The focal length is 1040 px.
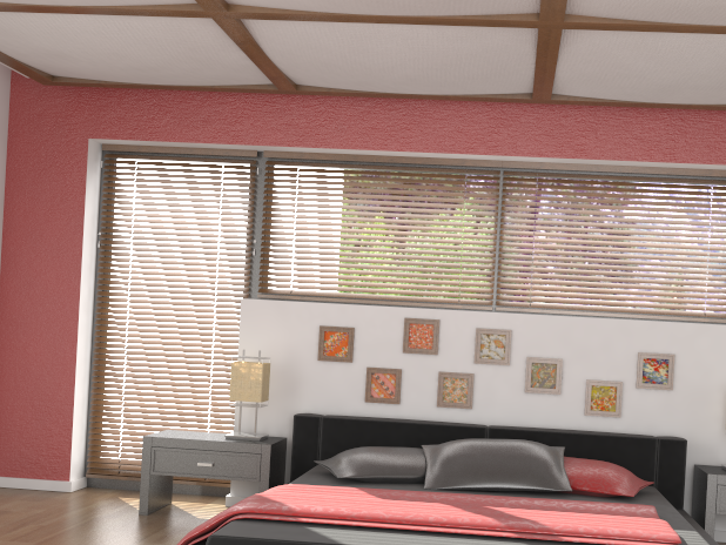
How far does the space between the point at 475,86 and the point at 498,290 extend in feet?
4.24

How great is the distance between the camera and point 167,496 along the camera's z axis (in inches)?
232

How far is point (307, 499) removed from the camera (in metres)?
4.19

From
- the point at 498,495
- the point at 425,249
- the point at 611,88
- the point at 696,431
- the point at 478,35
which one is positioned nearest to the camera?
the point at 478,35

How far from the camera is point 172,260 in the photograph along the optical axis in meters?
6.47

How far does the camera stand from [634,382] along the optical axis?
570 centimetres

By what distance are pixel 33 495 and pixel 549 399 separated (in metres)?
3.01

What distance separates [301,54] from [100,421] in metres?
2.71

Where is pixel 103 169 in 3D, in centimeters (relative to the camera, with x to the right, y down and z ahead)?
(-158, -62, 654)

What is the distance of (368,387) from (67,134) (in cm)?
235

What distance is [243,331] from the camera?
6.03m

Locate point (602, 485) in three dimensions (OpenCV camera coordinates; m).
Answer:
(1.16, 1.03, 4.95)

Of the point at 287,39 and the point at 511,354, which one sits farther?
the point at 511,354

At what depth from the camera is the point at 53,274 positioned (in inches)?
249

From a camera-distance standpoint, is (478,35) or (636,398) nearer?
(478,35)

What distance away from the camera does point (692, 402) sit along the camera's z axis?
18.5 ft

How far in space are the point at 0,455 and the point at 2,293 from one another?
969 millimetres

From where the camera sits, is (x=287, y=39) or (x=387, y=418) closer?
(x=287, y=39)

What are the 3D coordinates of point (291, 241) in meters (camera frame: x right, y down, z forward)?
(-0.42, -0.18, 6.30)

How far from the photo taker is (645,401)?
569 centimetres

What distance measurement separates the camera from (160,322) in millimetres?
6457

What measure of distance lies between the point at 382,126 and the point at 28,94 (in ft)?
7.00

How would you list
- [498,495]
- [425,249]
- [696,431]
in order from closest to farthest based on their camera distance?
[498,495]
[696,431]
[425,249]
